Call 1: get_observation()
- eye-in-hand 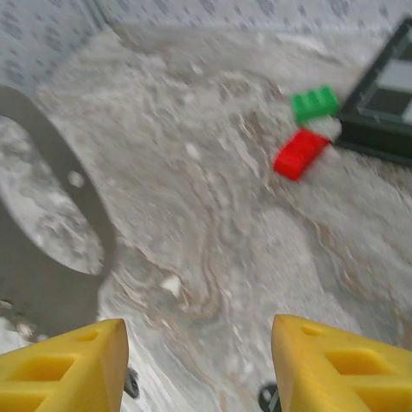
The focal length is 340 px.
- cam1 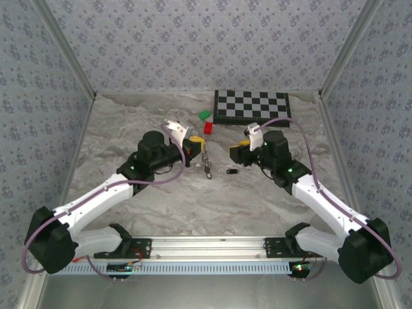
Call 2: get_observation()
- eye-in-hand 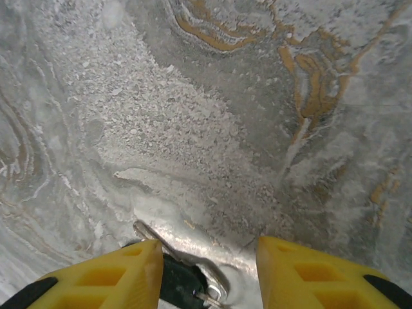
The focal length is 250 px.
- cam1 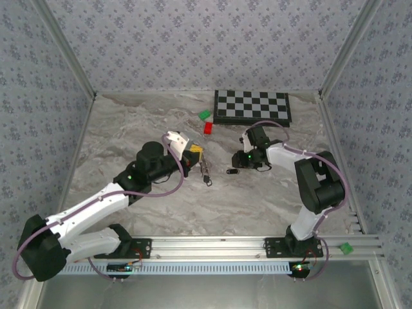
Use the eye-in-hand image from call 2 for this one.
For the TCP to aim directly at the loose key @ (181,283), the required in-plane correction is 12 mm to the left and 27 mm down.
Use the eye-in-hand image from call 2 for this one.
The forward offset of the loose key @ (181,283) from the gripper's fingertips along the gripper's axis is 7 mm.
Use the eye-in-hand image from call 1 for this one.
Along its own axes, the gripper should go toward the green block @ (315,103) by 136 mm to the right and 16 mm up.
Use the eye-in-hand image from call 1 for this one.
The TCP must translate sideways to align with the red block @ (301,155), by 109 mm to the right.
